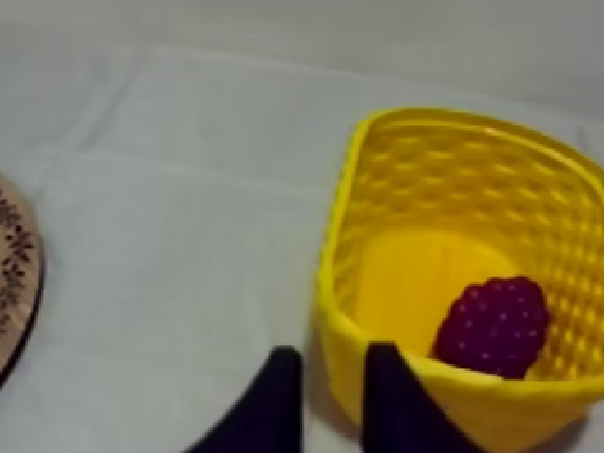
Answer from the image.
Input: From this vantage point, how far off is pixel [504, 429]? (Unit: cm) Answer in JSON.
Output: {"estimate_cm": 29.7}
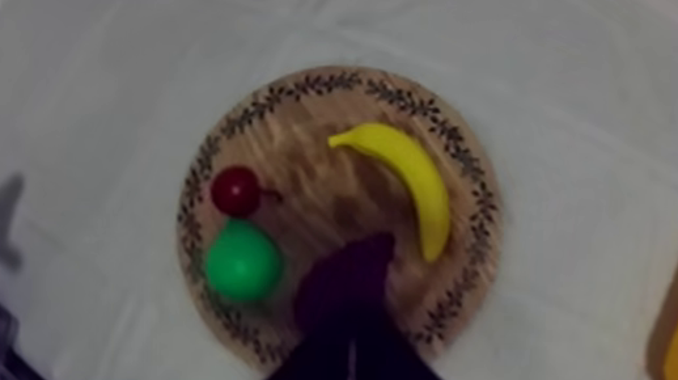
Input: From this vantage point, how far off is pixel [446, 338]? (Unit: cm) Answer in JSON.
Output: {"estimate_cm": 41.9}
